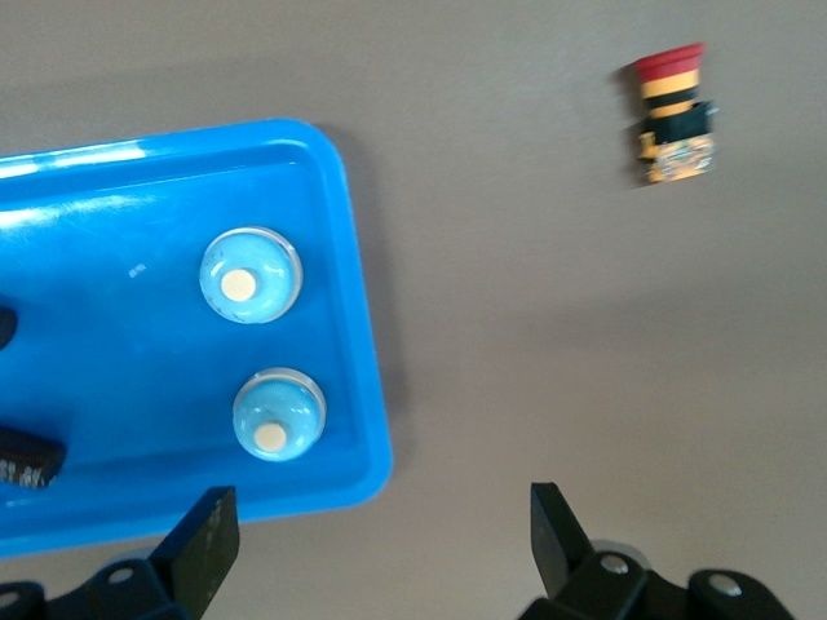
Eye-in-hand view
Prompt: Sorting detections by x ascending, would the tray at x=129, y=388 come before or after an object sitting exactly at the image centre?
Response: Before.

Prompt: If the gripper closed right now aiming at the orange-red button at x=672, y=116, on which side of the orange-red button at x=672, y=116, from the camera's view, would the gripper close, left or right?
Response: Left.

